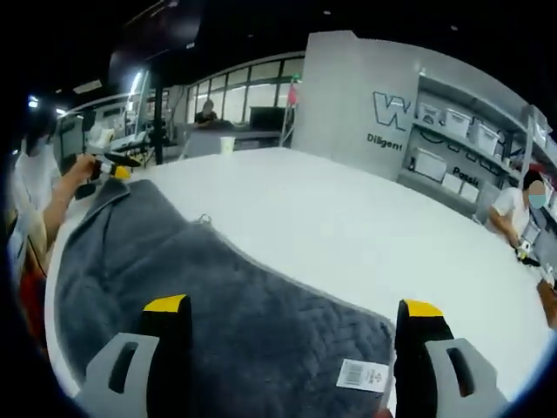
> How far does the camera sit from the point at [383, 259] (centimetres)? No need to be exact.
It's about 28 centimetres away.
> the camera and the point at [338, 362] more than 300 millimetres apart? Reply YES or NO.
NO
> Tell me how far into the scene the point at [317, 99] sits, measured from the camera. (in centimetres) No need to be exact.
Maybe 241 centimetres.
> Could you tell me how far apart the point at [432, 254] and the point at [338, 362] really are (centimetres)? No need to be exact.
The distance is about 32 centimetres.
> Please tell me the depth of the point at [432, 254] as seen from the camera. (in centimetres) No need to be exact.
Close to 30 centimetres.
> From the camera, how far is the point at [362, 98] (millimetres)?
Roughly 2057 millimetres.
